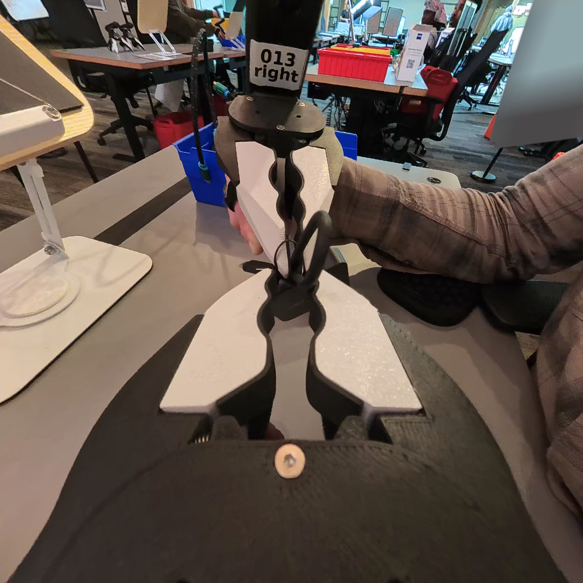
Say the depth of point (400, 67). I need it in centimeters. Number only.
147

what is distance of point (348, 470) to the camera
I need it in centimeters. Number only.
5

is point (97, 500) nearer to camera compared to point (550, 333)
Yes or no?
yes

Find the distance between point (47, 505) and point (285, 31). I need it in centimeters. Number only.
37

